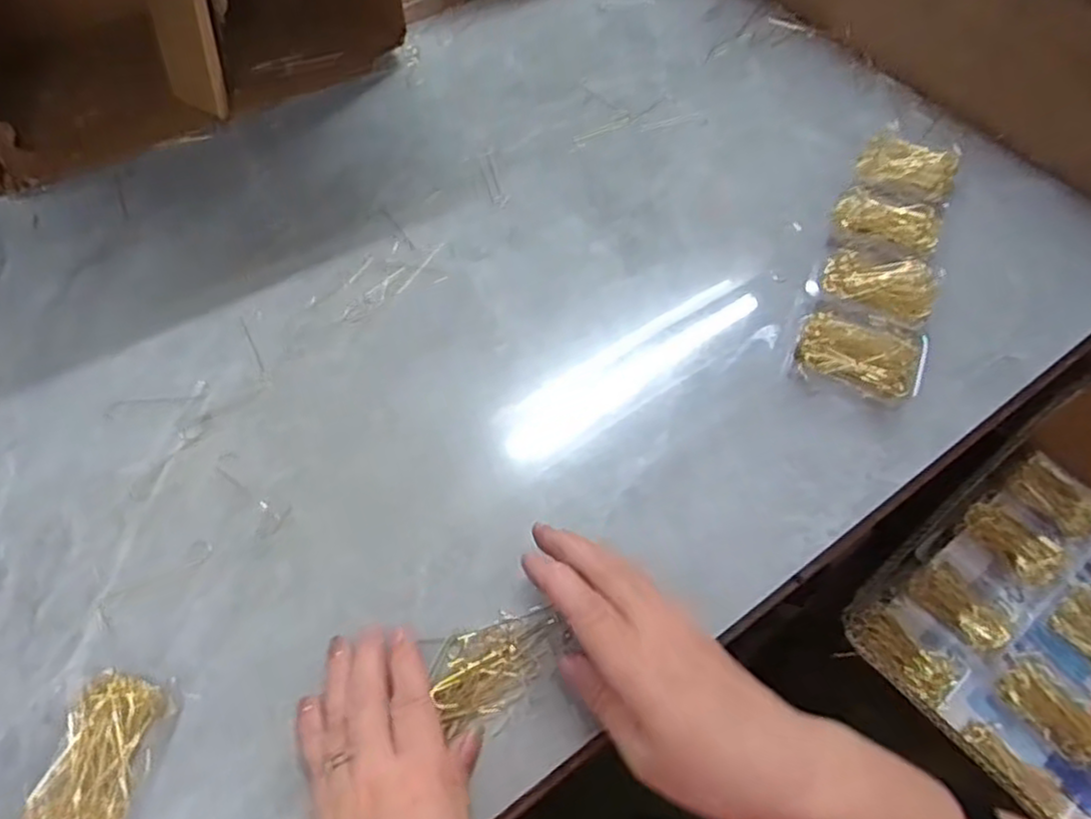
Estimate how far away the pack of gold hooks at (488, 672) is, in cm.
36.2
